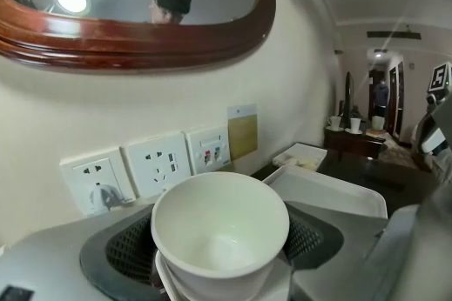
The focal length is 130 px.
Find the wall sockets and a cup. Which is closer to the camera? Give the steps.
Wall sockets: pixel (158, 165), depth ≈ 18.9 cm
Cup: pixel (220, 230), depth ≈ 10.6 cm
Compare the depths: 10.6 < 18.9
Closer: cup
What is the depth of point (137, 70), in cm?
15.7
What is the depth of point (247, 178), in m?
0.11
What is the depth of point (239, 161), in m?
0.31
